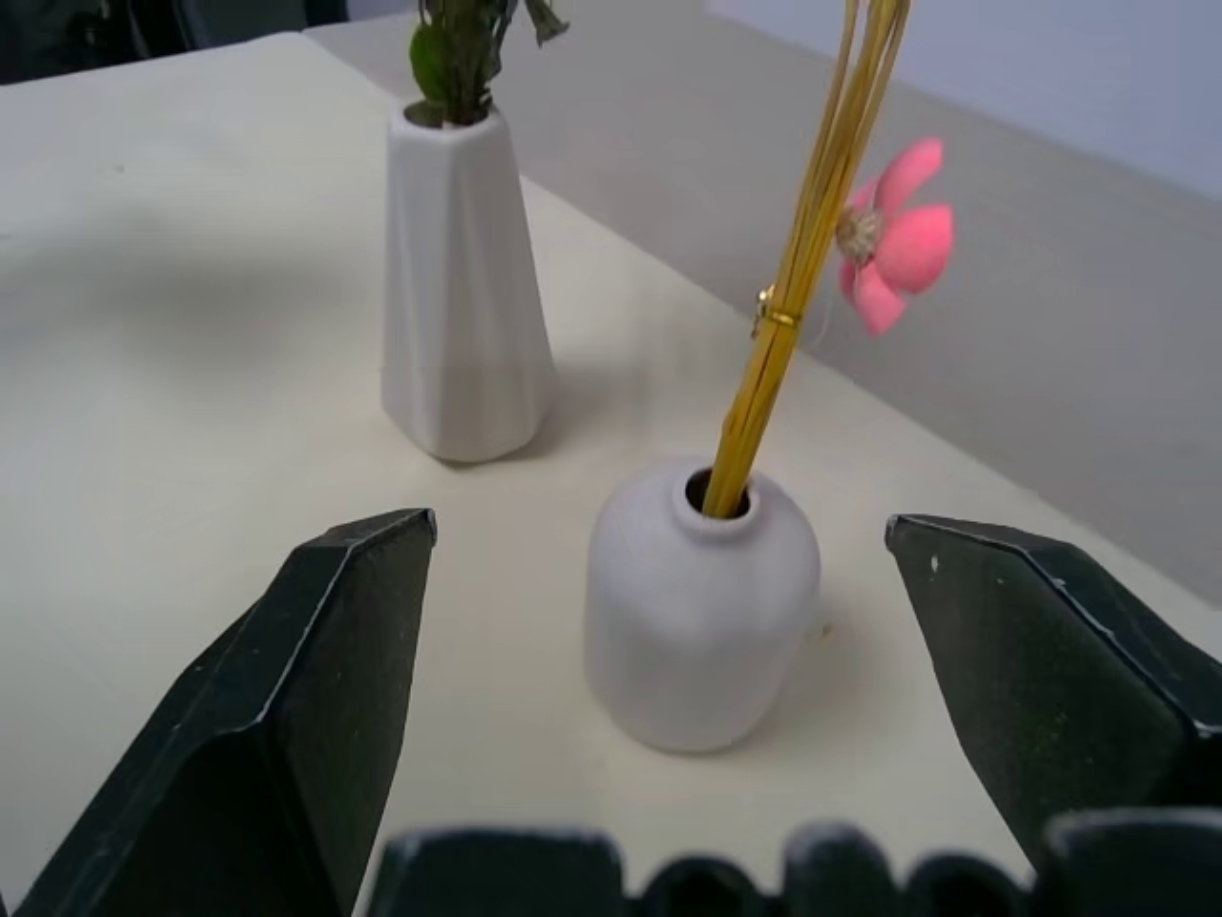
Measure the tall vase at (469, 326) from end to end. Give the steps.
True size ≈ 13.8 cm
Edges: (466, 461), (474, 125)
Size in the image = √((474 - 466)² + (461 - 125)²) = 336 px
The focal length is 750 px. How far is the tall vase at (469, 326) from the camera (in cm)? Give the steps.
Distance from the camera = focal length · true size / size in the image = 750 · 13.8 / 336 = 30.8 cm
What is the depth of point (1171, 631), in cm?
6.5
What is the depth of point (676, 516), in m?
0.210
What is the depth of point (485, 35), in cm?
25.0
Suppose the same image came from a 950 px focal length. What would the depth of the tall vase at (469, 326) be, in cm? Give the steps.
Distance from the camera = focal length · true size / size in the image = 950 · 13.8 / 336 = 39.0 cm
